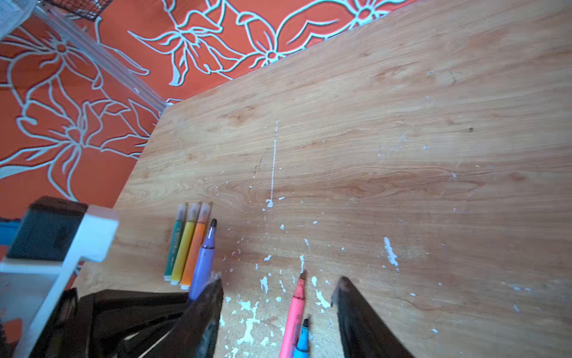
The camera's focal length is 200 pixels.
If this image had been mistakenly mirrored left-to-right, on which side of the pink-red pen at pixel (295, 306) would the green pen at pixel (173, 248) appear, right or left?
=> right
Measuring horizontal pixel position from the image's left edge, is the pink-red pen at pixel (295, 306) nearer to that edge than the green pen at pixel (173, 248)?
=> no
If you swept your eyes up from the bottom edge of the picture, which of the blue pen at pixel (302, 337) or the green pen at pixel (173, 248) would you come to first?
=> the blue pen
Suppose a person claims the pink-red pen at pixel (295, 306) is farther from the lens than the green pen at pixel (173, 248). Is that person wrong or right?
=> wrong
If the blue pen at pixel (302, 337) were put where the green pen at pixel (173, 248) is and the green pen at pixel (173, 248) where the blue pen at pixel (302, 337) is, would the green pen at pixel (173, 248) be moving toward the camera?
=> yes
